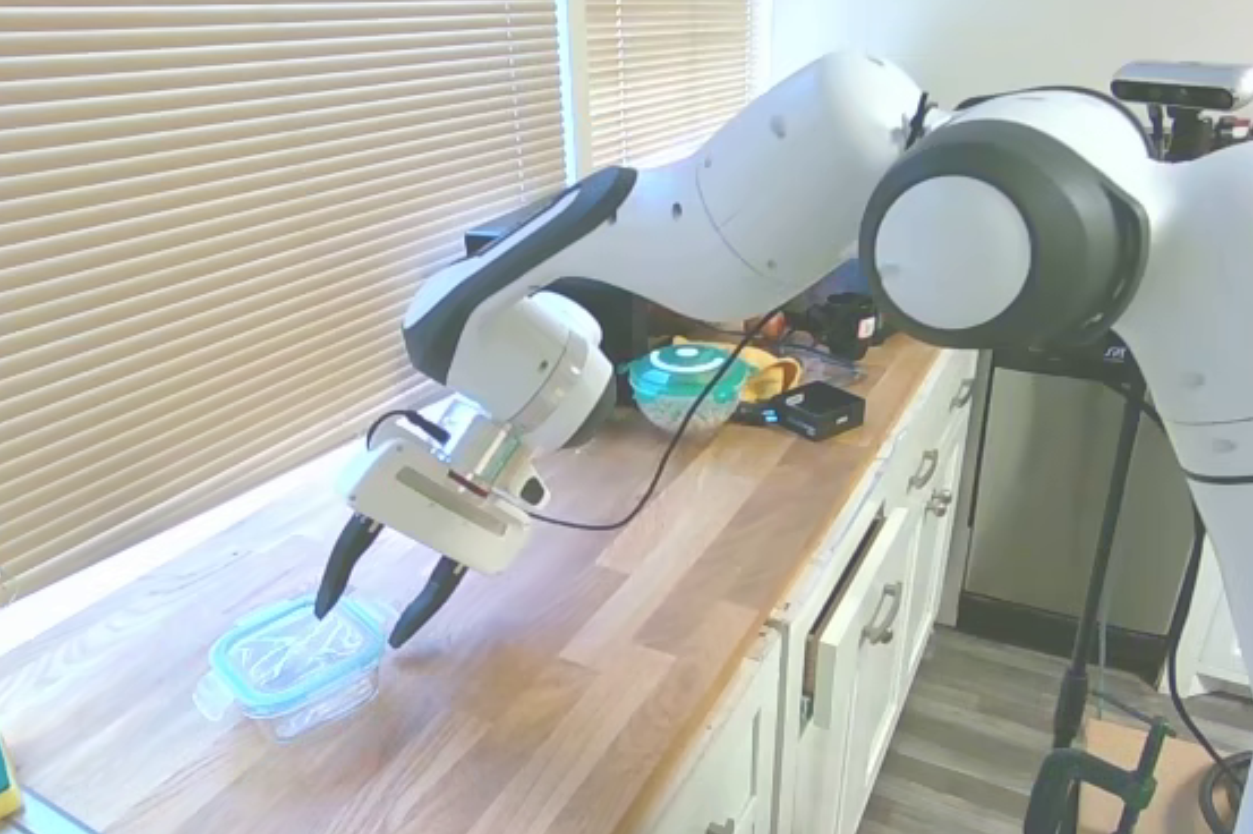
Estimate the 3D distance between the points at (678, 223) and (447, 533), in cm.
39.2
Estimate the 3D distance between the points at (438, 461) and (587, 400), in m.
0.158
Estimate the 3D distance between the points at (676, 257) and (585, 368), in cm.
17.7
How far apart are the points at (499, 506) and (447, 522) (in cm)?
5.2
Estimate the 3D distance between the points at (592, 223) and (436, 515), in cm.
33.7
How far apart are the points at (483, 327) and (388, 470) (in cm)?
16.7
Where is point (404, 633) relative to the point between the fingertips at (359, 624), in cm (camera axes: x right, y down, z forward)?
3.7, 1.2, 2.0
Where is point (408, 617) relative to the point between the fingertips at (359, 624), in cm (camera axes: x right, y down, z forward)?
4.0, -0.2, 2.6
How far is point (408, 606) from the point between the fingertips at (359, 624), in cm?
5.2
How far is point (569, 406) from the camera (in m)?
0.703
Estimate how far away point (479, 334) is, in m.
0.666
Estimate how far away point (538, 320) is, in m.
0.700
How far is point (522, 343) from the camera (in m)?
0.684
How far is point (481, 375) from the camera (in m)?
0.684
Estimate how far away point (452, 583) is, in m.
0.849
